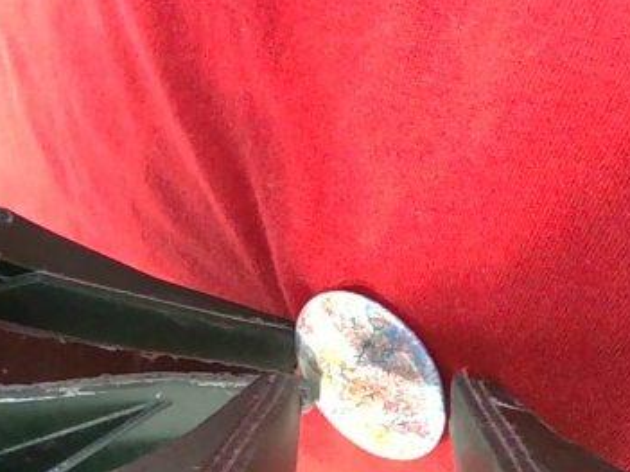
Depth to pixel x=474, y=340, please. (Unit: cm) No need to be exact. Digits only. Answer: 14
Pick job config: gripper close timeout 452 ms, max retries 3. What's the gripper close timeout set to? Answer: 452 ms
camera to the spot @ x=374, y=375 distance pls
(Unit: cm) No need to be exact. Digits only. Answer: 16
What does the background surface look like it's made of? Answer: Woven or knit fabric
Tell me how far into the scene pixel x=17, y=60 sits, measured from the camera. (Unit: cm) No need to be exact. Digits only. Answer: 23
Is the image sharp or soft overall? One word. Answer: Soft
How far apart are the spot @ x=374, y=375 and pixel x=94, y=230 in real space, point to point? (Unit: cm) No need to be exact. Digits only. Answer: 12
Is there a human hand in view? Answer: No, there's no human hand in view.
